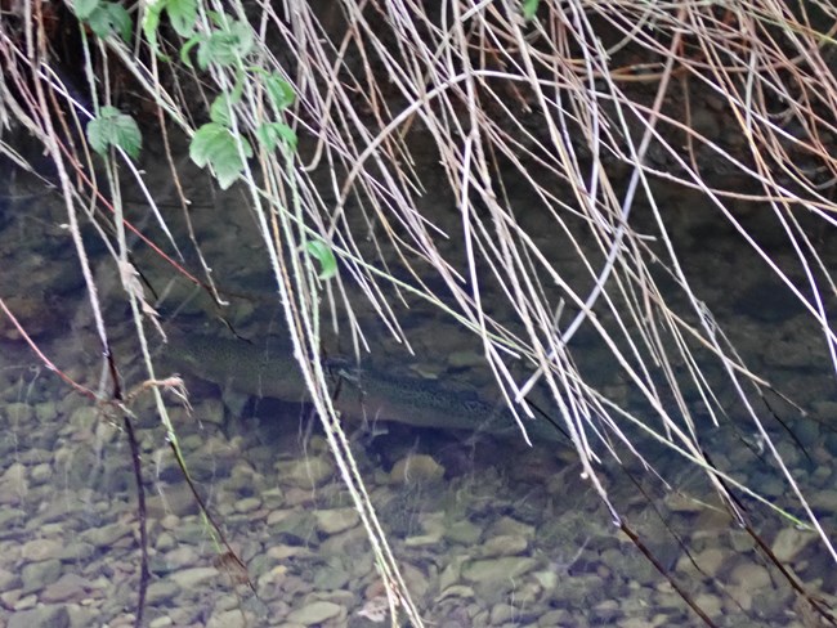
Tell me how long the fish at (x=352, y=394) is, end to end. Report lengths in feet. 2.0 feet
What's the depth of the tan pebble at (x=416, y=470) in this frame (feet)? 6.2 feet
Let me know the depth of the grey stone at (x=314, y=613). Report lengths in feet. 5.6 feet
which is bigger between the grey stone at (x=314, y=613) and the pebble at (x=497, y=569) the pebble
